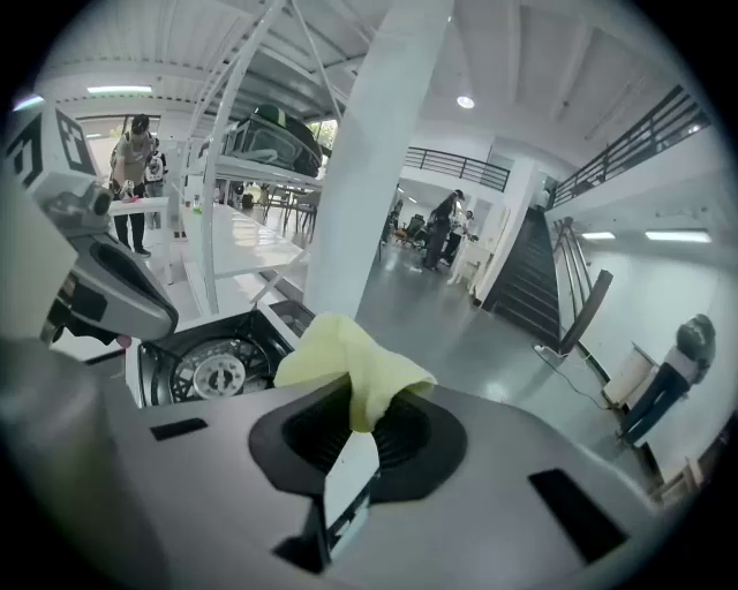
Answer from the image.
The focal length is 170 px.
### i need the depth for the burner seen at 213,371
About 171 millimeters

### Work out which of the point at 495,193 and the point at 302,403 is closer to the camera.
The point at 302,403

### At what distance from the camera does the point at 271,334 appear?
About 256 millimeters

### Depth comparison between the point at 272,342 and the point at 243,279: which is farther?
The point at 243,279

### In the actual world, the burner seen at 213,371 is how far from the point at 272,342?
About 95 millimeters

